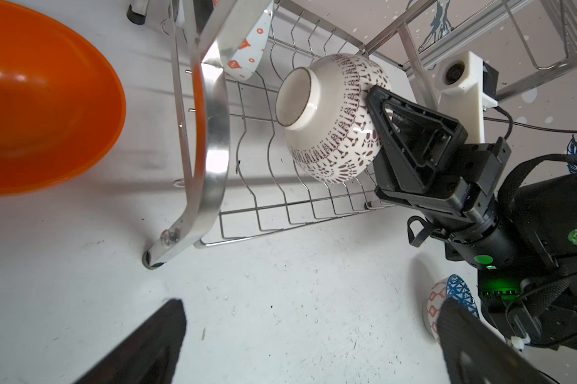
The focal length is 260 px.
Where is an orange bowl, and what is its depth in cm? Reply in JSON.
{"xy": [35, 105], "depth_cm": 17.7}
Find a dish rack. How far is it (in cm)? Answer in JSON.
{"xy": [251, 191], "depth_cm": 28.8}
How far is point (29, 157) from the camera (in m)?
0.168
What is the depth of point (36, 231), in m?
0.171
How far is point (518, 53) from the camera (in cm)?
64.9
